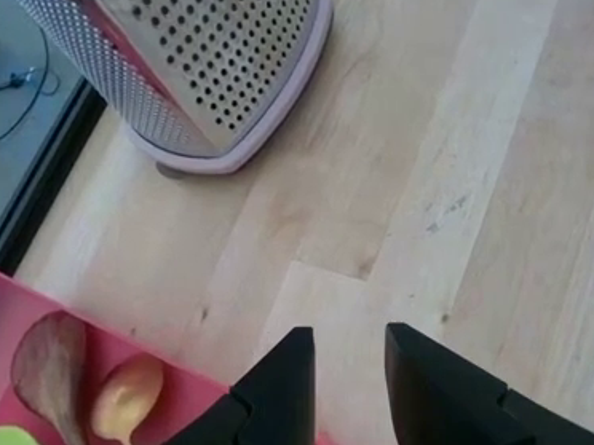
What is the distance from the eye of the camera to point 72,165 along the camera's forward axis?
0.41 metres

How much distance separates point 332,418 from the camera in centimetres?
26.4

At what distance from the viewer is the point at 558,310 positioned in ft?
0.80

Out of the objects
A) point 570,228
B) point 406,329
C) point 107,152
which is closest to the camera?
point 406,329

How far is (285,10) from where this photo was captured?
1.024 ft

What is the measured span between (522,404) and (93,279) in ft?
1.10

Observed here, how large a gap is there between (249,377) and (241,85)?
0.25 m

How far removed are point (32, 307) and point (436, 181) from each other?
276mm

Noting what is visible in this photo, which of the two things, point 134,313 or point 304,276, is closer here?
point 304,276

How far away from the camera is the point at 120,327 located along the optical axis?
33.4 centimetres

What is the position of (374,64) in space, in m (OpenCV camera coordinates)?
(0.050, -0.103, 0.343)

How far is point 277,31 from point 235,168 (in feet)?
0.28

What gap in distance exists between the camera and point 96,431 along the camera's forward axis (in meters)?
0.28

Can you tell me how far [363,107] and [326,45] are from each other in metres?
0.06

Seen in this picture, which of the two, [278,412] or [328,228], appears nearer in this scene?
[278,412]

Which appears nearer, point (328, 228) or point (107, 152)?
point (328, 228)

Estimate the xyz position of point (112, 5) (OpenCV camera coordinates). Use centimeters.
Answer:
(-8.3, -9.8, 23.8)

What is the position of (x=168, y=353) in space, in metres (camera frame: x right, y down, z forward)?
(-0.079, 0.081, 0.314)

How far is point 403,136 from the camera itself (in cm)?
31.4

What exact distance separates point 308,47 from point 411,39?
0.07m

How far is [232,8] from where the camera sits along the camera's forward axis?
28.4cm

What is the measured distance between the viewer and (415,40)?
33.9cm

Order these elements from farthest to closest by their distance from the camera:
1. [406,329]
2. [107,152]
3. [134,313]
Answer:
[107,152] > [134,313] > [406,329]
